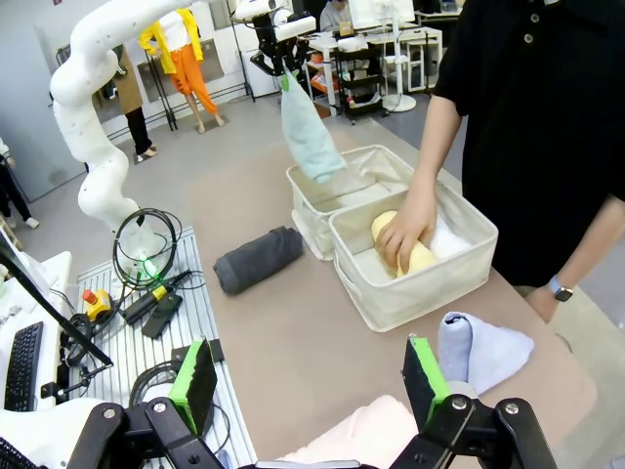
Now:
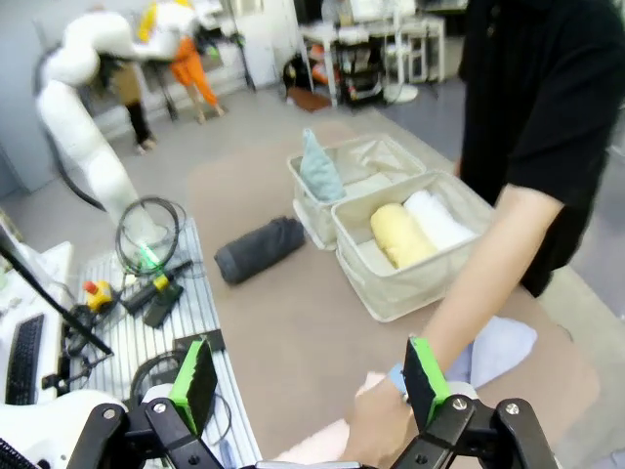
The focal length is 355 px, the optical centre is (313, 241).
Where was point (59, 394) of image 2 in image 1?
[58, 402]
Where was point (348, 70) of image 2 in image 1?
[347, 80]
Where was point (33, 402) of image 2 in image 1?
[32, 409]
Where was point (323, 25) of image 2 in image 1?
[322, 33]
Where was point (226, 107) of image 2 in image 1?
[225, 117]
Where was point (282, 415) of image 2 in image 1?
[280, 425]
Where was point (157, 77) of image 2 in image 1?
[158, 86]
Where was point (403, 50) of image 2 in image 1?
[402, 58]
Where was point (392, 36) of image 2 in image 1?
[391, 44]
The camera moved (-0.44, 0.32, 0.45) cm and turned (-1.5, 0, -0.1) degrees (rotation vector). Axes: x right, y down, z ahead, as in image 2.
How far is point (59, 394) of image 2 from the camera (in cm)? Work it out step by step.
Match in image 1: (58, 402)
Lens distortion: too large to triangulate
Estimated depth ≈ 71.0 cm
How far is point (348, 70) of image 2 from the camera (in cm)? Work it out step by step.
Match in image 1: (347, 80)
Lens distortion: too large to triangulate
Estimated depth ≈ 299.9 cm
